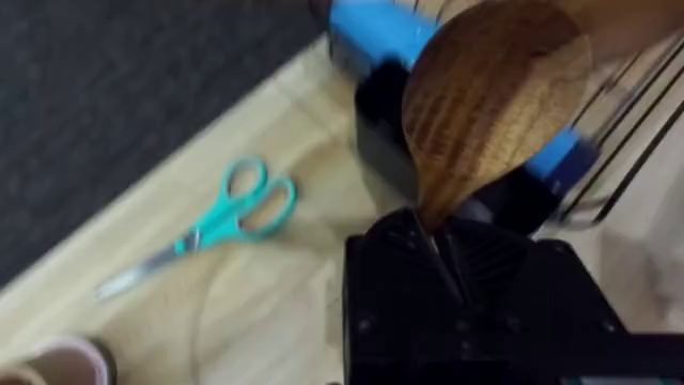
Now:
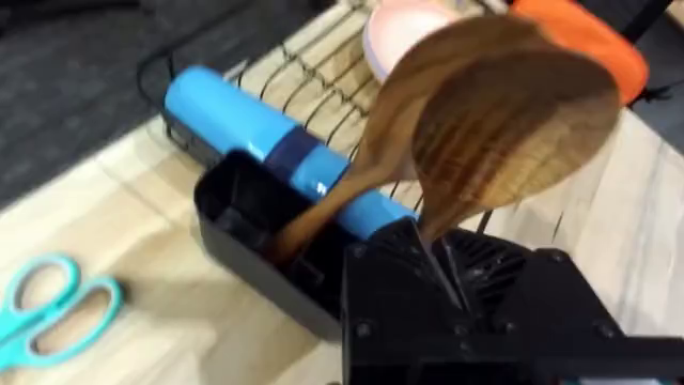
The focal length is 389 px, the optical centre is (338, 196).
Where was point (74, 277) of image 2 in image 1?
[263, 174]
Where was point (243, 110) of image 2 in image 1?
[396, 20]
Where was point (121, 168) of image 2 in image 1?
[293, 87]
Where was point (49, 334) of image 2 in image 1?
[248, 216]
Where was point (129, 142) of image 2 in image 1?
[299, 64]
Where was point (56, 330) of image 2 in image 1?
[252, 214]
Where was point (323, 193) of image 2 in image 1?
hidden
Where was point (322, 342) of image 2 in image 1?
hidden
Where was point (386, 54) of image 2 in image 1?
out of view
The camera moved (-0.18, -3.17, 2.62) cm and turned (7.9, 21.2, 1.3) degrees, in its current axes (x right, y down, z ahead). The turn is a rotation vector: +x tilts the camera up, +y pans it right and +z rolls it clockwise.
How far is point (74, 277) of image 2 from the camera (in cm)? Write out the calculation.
In image 1: (263, 174)
Lens distortion: small
Without the rotation = (263, 174) rotated by (-7.9, -21.2, -1.3) degrees = (93, 233)
Shift in y = 233 - 277 = -44 px
Pixels from centre = 233 - 196 = 37 px
Depth = (focal length * move down - pixels from centre * move ahead) / shift = (389 * (-3.17) - 37 * 2.62) / (-44) = (-1233.13 - 96.94) / (-44) = -1330.07 / (-44) = 30.2 cm
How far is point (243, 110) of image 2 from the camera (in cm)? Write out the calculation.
In image 1: (396, 20)
Lens distortion: small
Without the rotation = (396, 20) rotated by (-7.9, -21.2, -1.3) degrees = (247, 80)
Shift in y = 80 - 110 = -30 px
Pixels from centre = 80 - 196 = -116 px
Depth = (focal length * move down - pixels from centre * move ahead) / shift = (389 * (-3.17) - (-116) * 2.62) / (-30) = (-1233.13 - (-303.92)) / (-30) = -929.21 / (-30) = 31.0 cm
